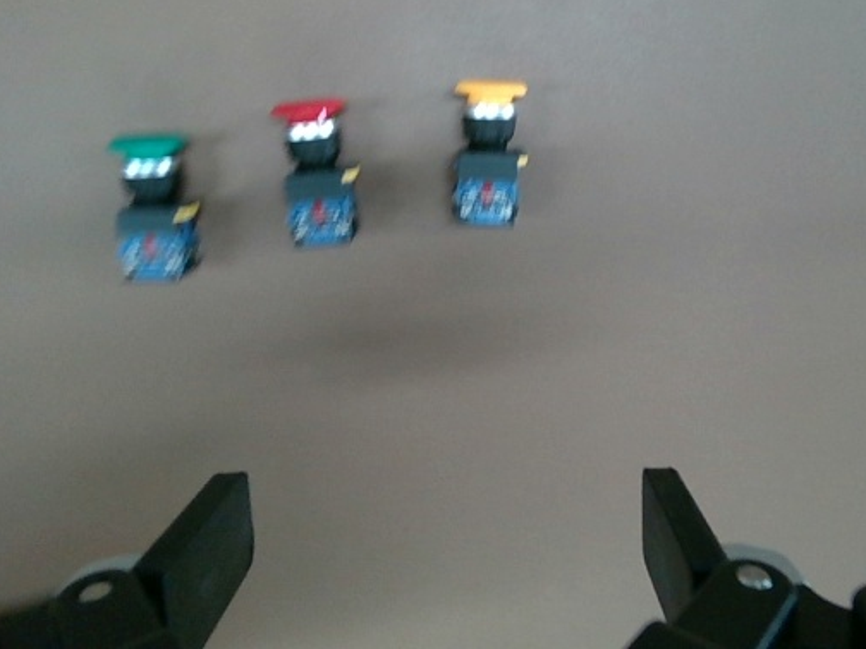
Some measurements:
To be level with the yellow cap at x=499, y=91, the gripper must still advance 20.9 centimetres.
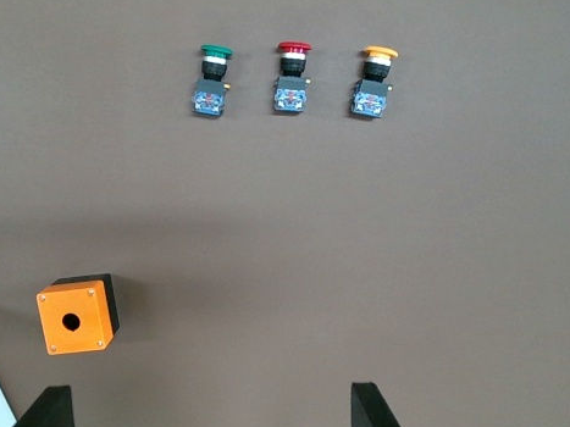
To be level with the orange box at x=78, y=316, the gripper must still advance 39.7 centimetres.
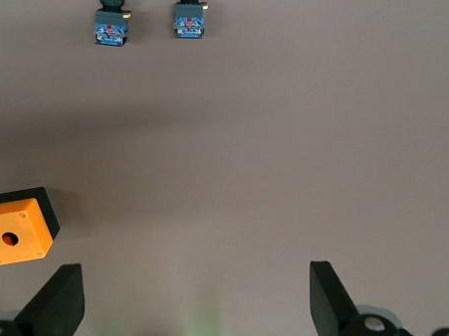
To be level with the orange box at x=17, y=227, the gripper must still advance 33.6 centimetres.
